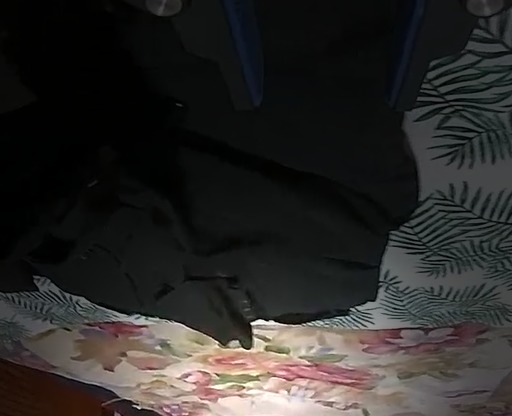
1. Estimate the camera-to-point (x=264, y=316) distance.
about 621mm
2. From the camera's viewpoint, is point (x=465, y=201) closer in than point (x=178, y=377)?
yes
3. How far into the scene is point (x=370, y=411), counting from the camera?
about 1342mm
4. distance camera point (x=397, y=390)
about 1101mm
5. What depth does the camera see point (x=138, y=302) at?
about 630mm
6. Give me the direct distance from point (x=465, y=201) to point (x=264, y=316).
about 322mm
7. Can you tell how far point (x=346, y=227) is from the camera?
about 409mm
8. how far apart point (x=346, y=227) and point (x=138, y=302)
about 342mm
